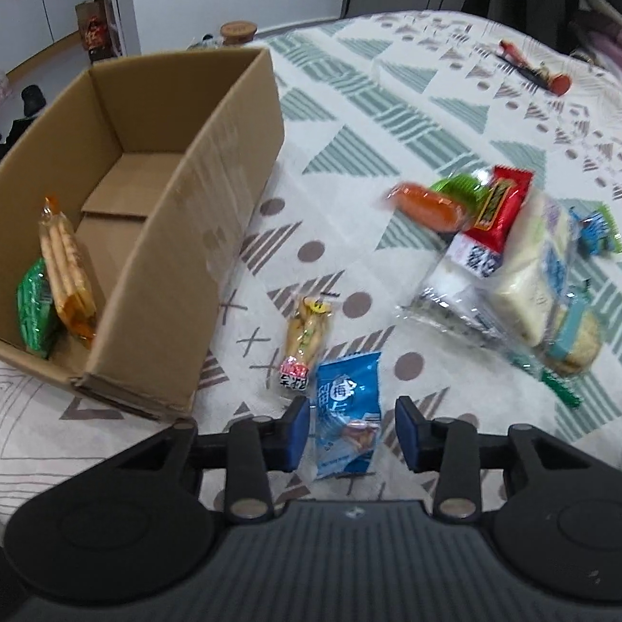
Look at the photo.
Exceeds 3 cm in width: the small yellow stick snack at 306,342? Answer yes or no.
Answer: no
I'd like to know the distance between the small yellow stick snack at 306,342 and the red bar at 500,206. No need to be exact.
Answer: roughly 16 cm
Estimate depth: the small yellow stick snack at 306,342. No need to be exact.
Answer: roughly 18 cm
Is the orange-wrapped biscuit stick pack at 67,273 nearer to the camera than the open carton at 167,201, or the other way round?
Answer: the open carton
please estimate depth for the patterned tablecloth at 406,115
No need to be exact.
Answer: roughly 30 cm
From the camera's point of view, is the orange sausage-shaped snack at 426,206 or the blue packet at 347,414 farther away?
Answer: the orange sausage-shaped snack
